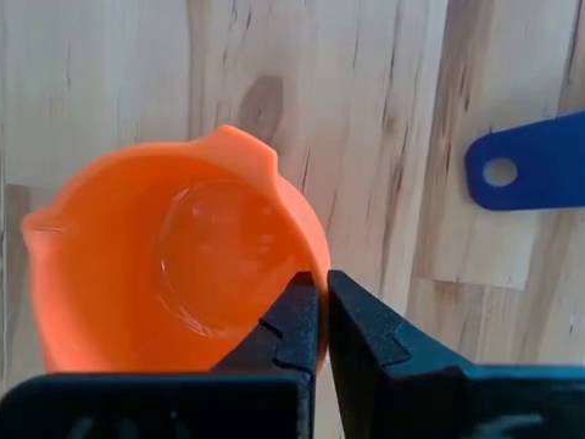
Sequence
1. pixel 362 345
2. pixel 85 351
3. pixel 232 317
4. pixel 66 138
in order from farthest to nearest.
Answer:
pixel 66 138
pixel 232 317
pixel 85 351
pixel 362 345

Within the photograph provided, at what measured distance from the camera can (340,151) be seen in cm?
15.5

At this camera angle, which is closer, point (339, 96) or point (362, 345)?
point (362, 345)

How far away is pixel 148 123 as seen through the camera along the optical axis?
0.160 m

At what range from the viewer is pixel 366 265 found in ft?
0.526

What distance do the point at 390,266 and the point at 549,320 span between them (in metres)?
0.066

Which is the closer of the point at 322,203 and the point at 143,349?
the point at 143,349

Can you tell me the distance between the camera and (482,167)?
148mm

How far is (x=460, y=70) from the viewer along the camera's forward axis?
14.8 cm

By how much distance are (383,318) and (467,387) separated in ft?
0.125

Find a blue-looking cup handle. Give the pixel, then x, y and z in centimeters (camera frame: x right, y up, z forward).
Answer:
[575, 159], at (9.6, 2.0, 13.5)

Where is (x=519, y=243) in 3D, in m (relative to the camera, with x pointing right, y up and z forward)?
(0.088, -0.009, 0.154)

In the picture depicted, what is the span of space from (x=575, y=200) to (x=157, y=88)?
16.1 cm

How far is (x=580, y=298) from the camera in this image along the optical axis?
155 millimetres

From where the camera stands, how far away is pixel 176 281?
143 millimetres

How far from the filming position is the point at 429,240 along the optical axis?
0.157 meters

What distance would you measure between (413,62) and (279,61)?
0.051m

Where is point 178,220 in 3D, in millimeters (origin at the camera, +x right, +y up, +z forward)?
(-41, 0, 141)
